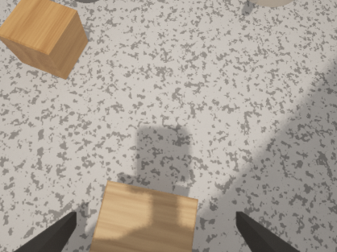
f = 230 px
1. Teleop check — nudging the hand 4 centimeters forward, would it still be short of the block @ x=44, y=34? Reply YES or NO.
NO.
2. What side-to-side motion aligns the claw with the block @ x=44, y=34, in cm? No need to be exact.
9 centimeters left.
